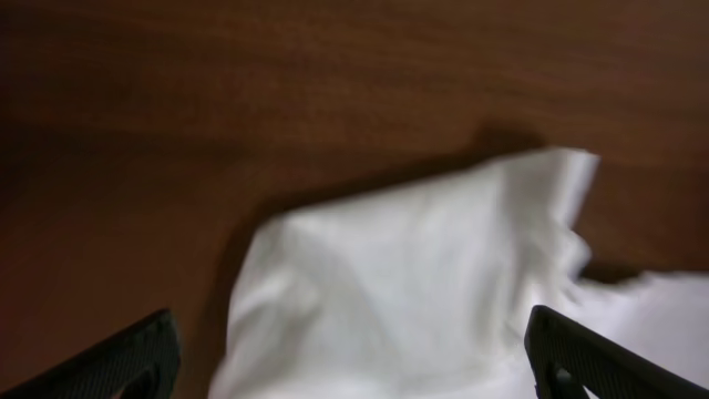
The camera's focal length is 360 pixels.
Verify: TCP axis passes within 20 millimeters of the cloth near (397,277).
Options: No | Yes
No
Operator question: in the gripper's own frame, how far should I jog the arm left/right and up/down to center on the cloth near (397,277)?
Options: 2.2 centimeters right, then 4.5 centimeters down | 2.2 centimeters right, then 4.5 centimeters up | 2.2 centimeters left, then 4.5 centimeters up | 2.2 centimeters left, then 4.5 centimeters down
2.2 centimeters right, then 4.5 centimeters down
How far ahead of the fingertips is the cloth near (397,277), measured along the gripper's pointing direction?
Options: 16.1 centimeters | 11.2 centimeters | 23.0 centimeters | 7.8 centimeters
7.8 centimeters
